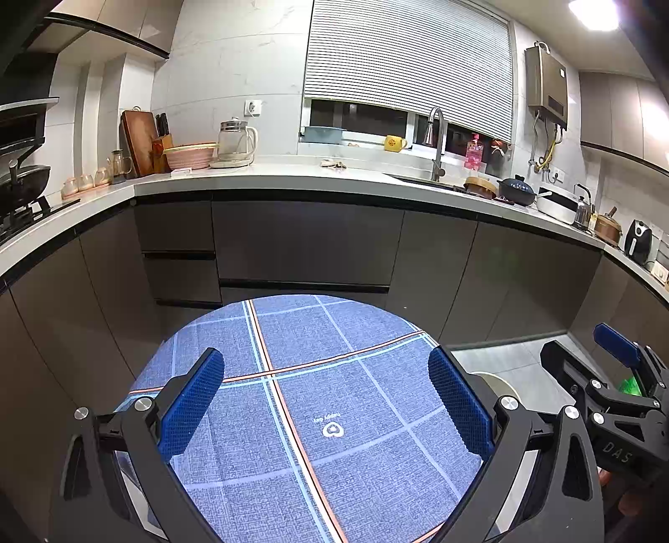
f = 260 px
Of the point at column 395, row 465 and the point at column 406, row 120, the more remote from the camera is the point at column 406, row 120.
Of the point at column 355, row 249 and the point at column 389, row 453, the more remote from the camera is the point at column 355, row 249.
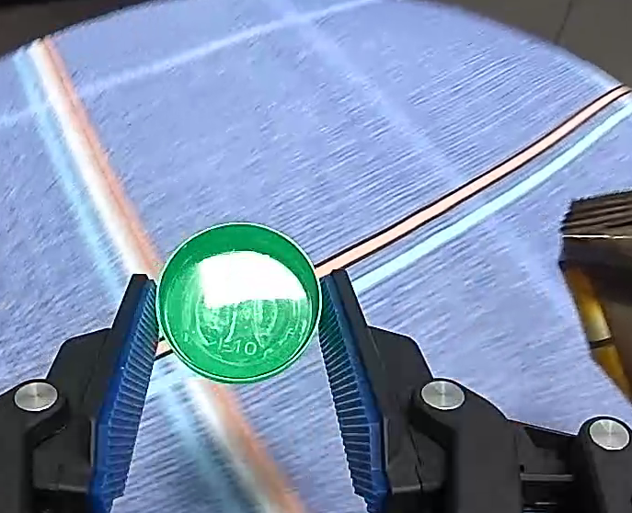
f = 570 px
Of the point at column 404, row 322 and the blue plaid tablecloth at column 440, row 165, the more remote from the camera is the blue plaid tablecloth at column 440, row 165.
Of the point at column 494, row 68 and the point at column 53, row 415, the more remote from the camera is the point at column 494, row 68.
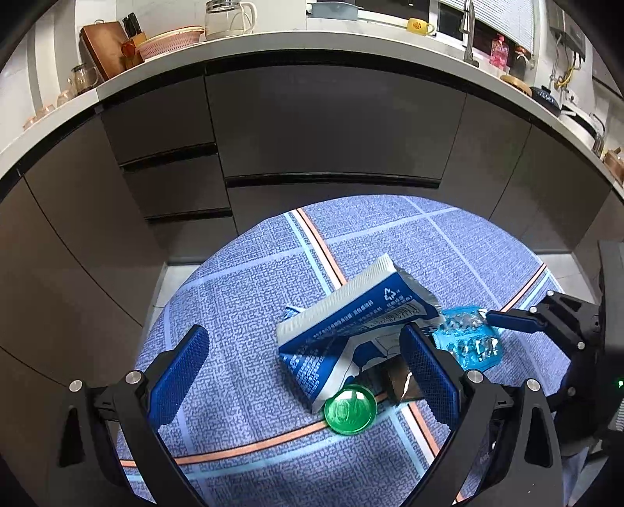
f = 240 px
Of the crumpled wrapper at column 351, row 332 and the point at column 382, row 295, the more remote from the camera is the crumpled wrapper at column 351, row 332.
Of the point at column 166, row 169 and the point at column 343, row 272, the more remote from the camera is the point at column 166, row 169.
